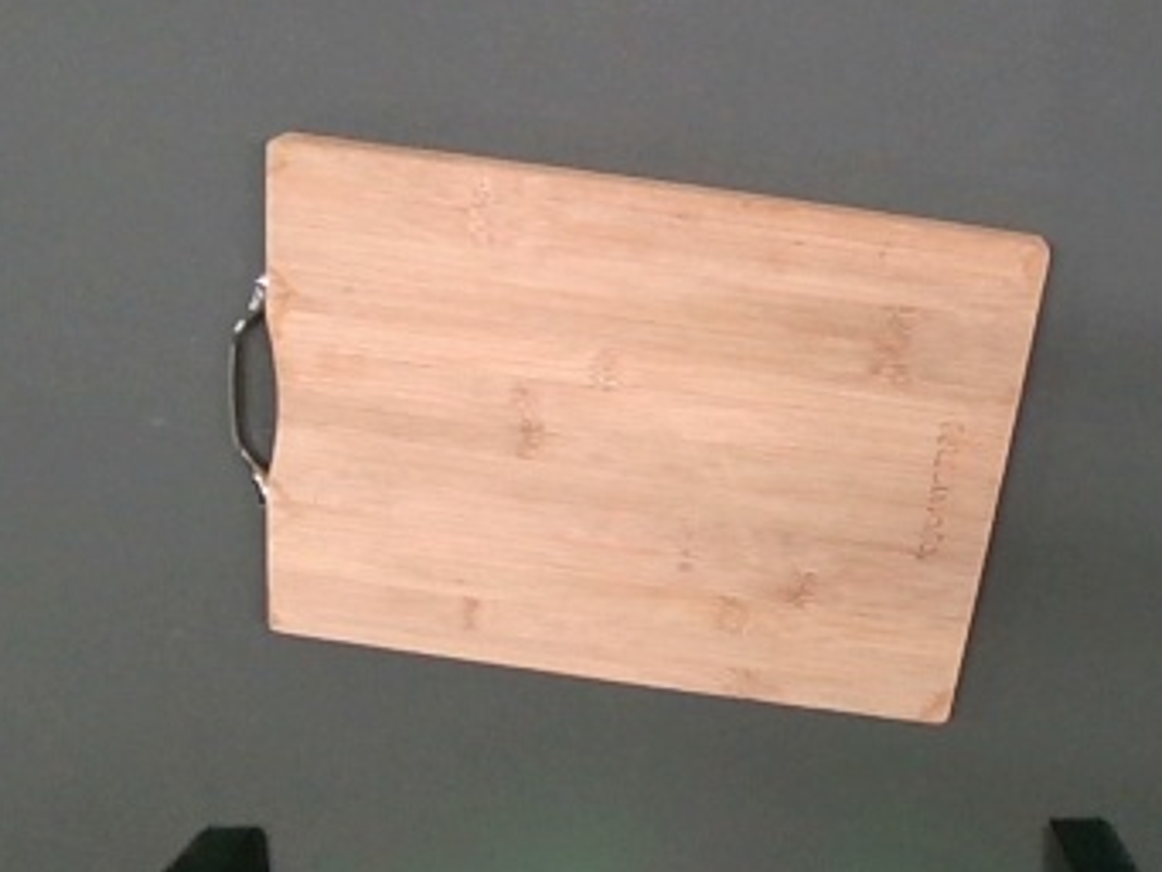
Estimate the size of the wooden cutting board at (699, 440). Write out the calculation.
True size ≈ 32.5 cm
Edge pixels: (278, 383), (1000, 481)
Apparent size = √((1000 − 278)² + (481 − 383)²) = 729 px
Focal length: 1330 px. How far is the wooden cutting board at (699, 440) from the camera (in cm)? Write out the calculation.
Distance from the camera = focal length × true size ÷ apparent size = 1330 × 32.5 ÷ 729 = 59.3 cm
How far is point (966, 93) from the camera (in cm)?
54.2
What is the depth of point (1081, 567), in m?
0.612
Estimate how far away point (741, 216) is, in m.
0.553
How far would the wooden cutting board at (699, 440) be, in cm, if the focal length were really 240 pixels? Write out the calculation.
Distance from the camera = focal length × true size ÷ apparent size = 240 × 32.5 ÷ 729 = 10.7 cm
